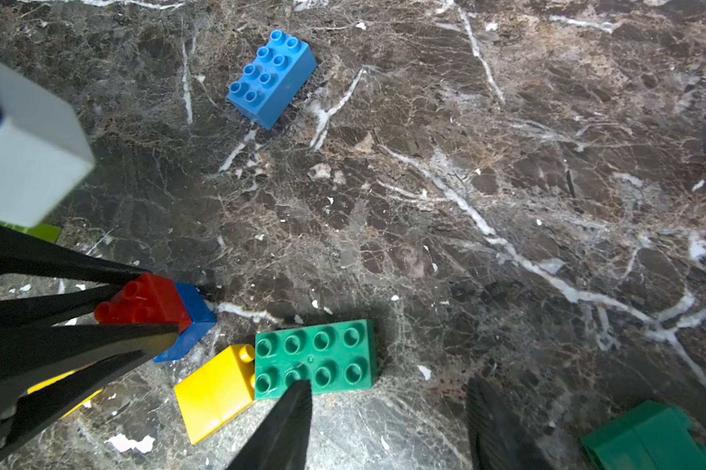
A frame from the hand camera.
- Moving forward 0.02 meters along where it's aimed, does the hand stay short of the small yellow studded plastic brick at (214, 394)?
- yes
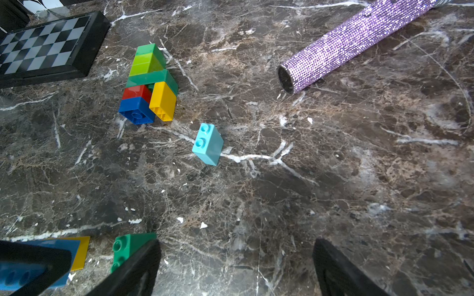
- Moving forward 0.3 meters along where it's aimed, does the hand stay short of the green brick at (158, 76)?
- no
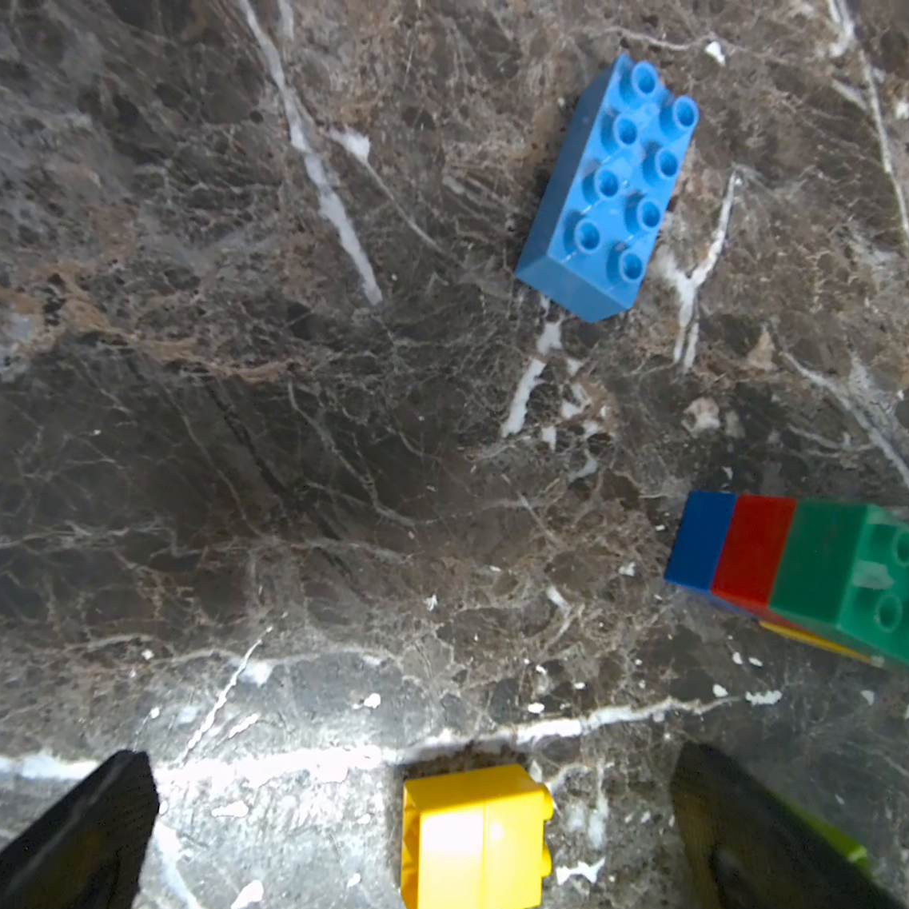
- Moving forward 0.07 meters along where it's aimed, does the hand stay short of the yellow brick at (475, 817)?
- no
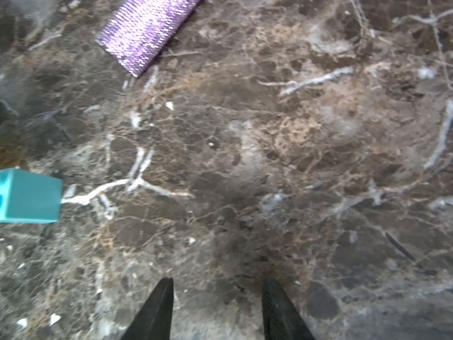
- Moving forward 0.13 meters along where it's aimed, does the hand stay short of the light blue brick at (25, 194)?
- no
